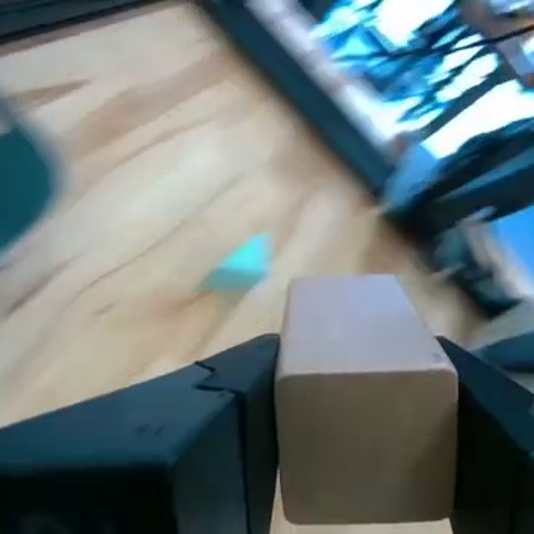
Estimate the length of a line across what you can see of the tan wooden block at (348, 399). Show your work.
Actual size ≈ 2.9 cm
Opposite edges: (276, 399), (457, 399)
Apparent size = 457 − 276 = 181 px
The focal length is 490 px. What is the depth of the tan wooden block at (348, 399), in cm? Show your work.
Depth = focal length × actual size ÷ apparent size = 490 × 2.9 ÷ 181 = 7.9 cm
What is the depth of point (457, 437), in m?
0.081
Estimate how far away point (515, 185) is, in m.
0.129
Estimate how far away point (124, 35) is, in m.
0.429
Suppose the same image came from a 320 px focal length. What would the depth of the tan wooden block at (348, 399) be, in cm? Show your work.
Depth = focal length × actual size ÷ apparent size = 320 × 2.9 ÷ 181 = 5.1 cm
